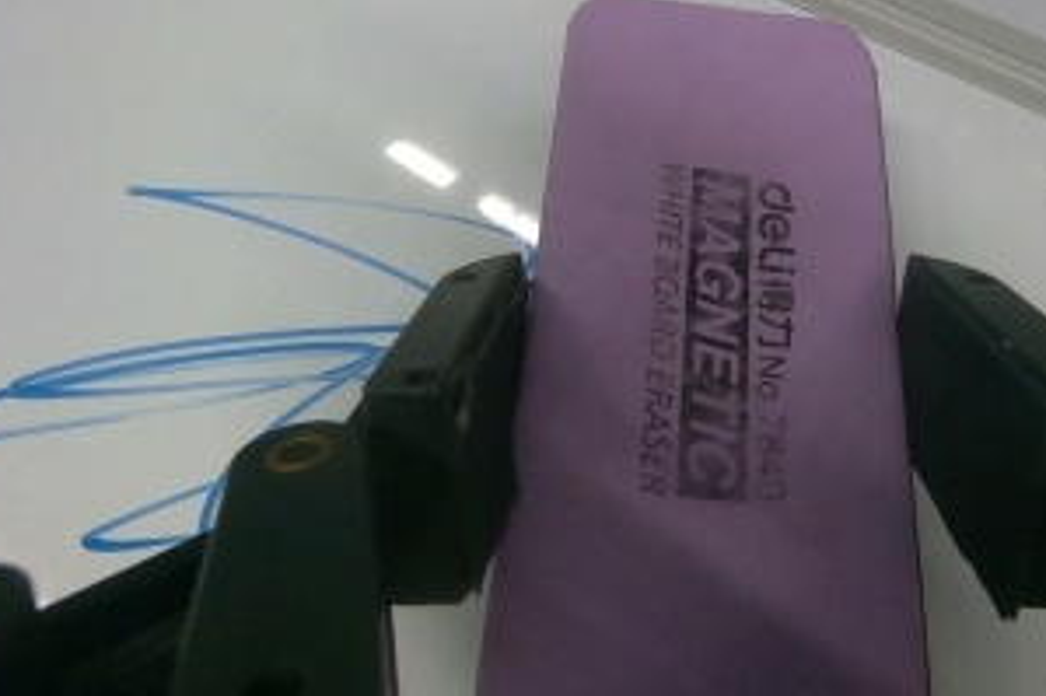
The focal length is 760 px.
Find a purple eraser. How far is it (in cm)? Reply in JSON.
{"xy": [704, 575], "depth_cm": 8.1}
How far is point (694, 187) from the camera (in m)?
0.099
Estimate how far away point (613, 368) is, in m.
0.090
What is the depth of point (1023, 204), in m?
0.144
